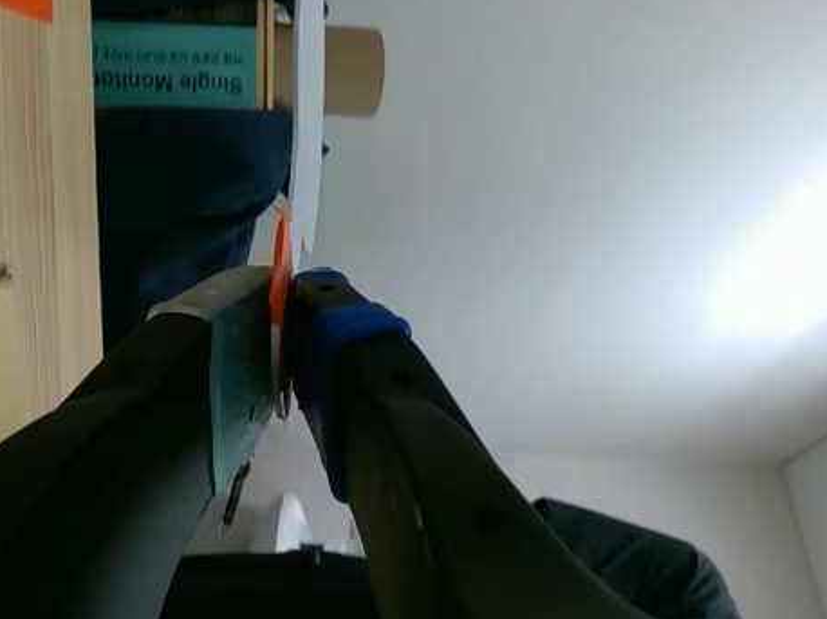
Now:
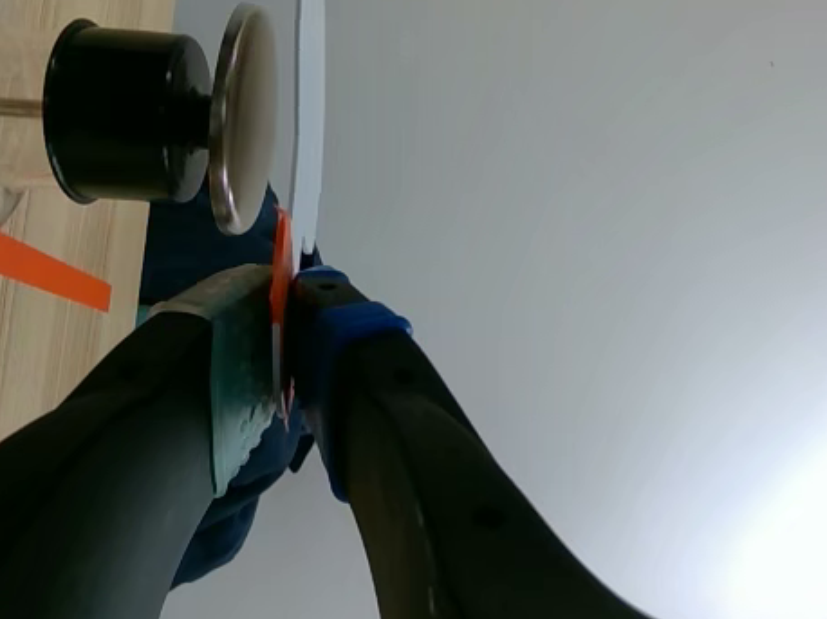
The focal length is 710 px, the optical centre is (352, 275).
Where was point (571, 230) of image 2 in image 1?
out of view
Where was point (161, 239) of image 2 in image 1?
out of view
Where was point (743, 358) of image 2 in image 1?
[769, 69]
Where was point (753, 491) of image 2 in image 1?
[758, 208]
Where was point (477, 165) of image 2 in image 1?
out of view
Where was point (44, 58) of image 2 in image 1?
moved
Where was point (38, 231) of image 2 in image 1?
out of view
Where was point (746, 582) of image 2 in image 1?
[736, 293]
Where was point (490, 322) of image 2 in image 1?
[497, 36]
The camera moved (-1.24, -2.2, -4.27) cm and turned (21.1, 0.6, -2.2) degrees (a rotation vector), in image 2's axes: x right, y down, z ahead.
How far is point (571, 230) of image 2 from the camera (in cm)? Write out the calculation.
In image 1: out of view, so can't triangulate
Depth by eye: about 109.3 cm
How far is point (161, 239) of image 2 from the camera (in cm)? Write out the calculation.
In image 1: out of view, so can't triangulate
Depth by eye: about 60.1 cm
